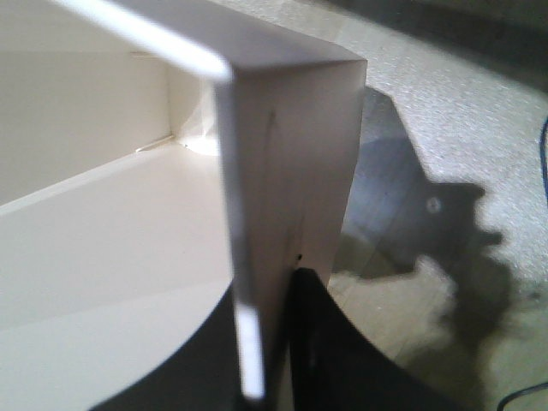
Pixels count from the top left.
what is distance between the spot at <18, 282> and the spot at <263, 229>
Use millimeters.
~258 mm
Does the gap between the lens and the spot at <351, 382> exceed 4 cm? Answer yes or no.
yes
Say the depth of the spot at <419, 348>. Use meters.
Estimated at 0.726 m.
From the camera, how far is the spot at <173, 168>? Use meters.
Somewhere near 0.513 m.
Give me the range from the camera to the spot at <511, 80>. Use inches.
Looks like 24.9 in.
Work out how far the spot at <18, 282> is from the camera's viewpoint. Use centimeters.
Roughly 28.2 cm.
